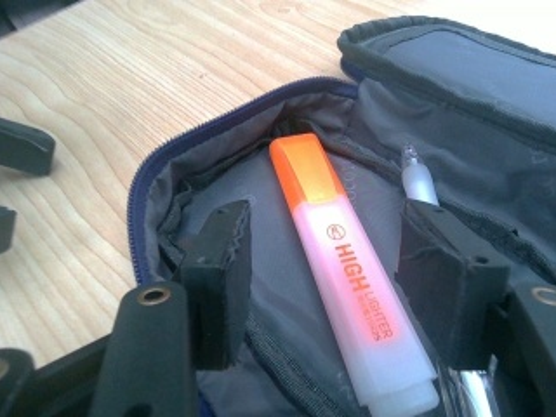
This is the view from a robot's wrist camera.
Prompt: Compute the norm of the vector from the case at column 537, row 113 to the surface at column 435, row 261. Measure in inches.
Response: 4.0 inches

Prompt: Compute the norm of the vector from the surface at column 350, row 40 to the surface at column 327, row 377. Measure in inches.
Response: 6.4 inches

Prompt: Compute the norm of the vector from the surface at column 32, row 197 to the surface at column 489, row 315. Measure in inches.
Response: 8.7 inches

